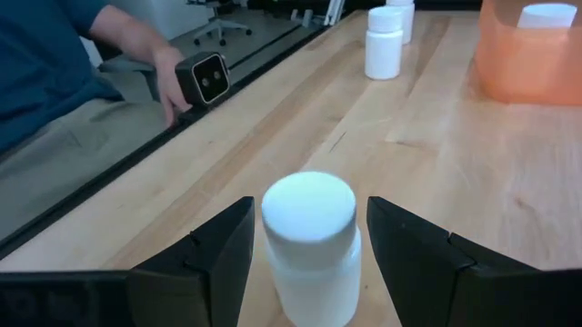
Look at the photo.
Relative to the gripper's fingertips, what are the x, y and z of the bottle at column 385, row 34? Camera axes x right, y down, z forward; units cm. 9.0, -15.1, 19.8
